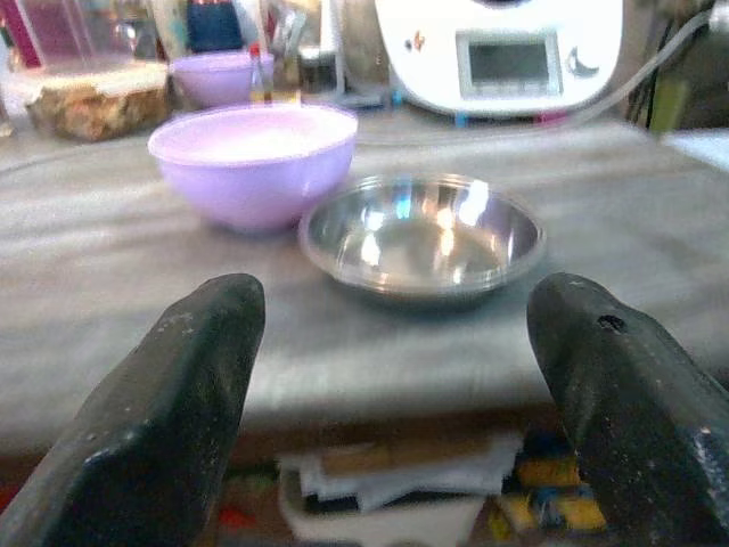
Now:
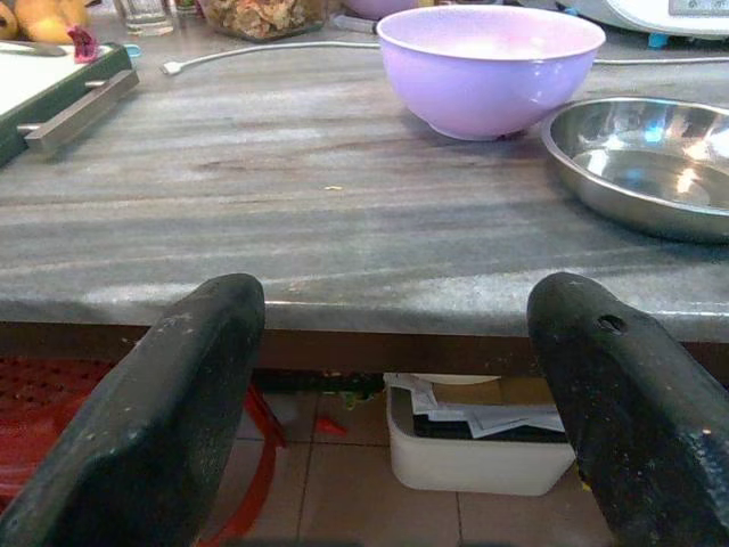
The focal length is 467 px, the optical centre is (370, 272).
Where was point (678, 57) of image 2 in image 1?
[476, 133]
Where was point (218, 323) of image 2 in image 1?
on the gripper
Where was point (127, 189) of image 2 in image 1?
out of view
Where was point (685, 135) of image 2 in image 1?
[434, 208]
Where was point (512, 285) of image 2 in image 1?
hidden
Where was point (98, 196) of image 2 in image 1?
out of view
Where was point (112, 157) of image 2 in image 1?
out of view
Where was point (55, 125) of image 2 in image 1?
out of view
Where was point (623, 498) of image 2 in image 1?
on the gripper
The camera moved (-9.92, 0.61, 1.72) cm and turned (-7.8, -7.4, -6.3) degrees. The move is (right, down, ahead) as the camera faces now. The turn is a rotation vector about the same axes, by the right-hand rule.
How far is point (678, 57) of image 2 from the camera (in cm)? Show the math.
Match in image 1: (476, 133)
Lens distortion: small
Corrected for the turn = (476, 133) rotated by (7.8, 7.4, 6.3) degrees = (569, 70)
Shift in x = 569 - 678 = -109 px
Pixels from centre = 569 - 370 = 199 px
Depth = (focal length · move right - pixels from centre · move ahead) / shift = (467 · (-9.92) - 199 · 1.72) / (-109) = (-4632.64 - 342.28) / (-109) = -4974.92 / (-109) = 45.6 cm
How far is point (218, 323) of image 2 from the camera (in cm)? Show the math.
Match in image 1: it moves with the camera, so can't triangulate
Estimated depth ≈ 7.6 cm
